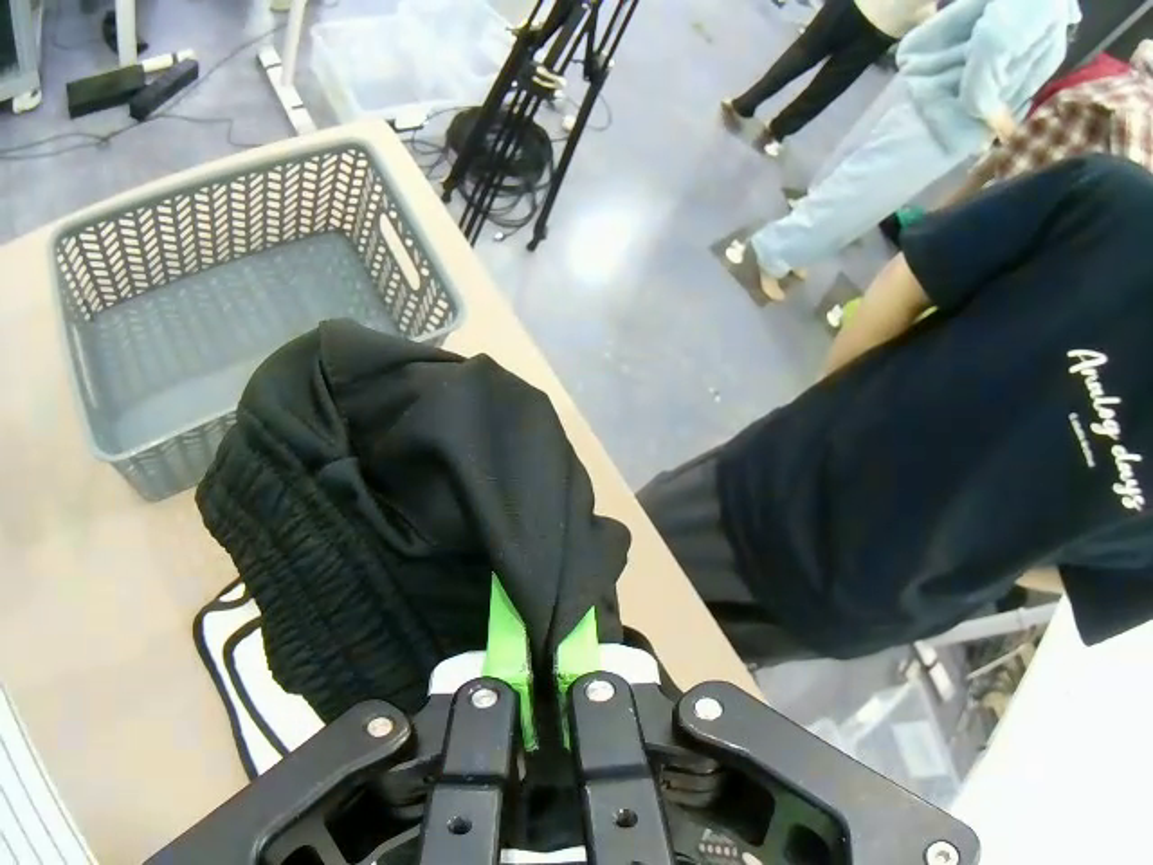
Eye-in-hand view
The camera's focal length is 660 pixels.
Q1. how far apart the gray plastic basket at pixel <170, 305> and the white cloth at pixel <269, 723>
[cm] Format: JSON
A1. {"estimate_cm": 38.8}

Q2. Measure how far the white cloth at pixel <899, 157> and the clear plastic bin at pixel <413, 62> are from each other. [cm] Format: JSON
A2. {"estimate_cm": 162.2}

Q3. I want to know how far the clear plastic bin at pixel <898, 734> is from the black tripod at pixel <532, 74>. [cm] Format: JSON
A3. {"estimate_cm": 204.4}

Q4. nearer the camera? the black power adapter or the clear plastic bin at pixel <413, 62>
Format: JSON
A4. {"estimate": "black power adapter"}

